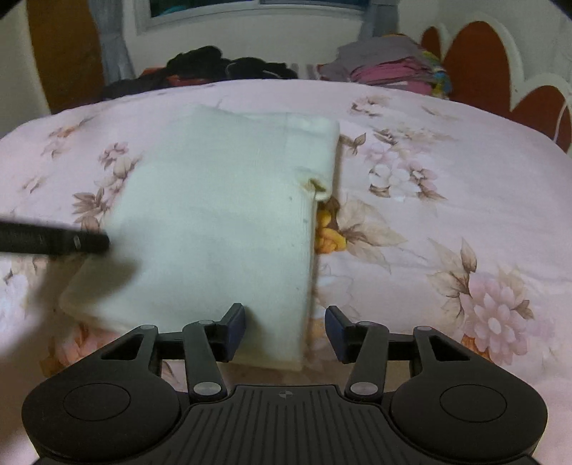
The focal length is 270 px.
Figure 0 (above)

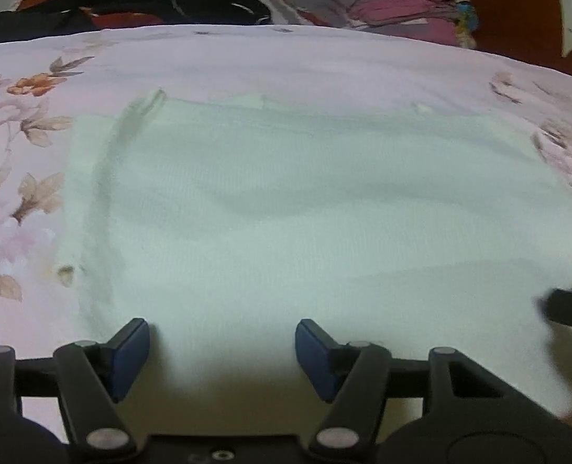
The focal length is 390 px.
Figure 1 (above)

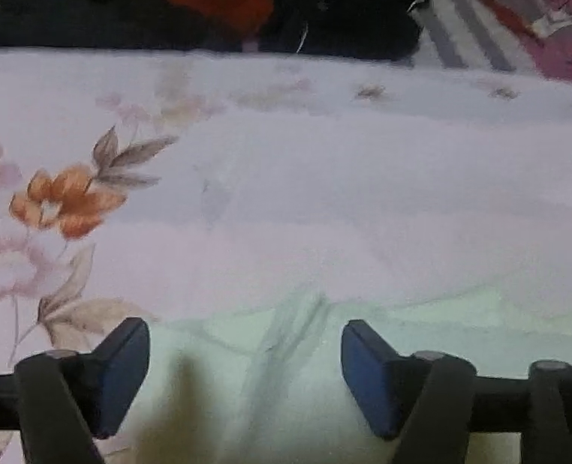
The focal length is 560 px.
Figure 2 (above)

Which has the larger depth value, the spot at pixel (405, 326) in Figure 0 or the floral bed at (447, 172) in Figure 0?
The floral bed at (447, 172) in Figure 0

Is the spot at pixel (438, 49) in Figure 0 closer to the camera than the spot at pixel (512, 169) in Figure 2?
Nope

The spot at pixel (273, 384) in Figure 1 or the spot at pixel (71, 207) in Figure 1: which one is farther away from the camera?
The spot at pixel (71, 207) in Figure 1

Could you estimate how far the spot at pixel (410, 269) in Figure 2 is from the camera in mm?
252 mm

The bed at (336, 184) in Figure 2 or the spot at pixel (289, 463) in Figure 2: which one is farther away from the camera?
The bed at (336, 184) in Figure 2

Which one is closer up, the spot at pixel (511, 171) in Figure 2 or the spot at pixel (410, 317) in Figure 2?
The spot at pixel (410, 317) in Figure 2

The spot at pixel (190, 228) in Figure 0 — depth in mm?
194 mm

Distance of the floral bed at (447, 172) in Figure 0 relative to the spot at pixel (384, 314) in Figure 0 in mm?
223 mm

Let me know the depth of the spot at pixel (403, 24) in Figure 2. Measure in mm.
1009 mm

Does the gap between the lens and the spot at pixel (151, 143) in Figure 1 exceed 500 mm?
Nope

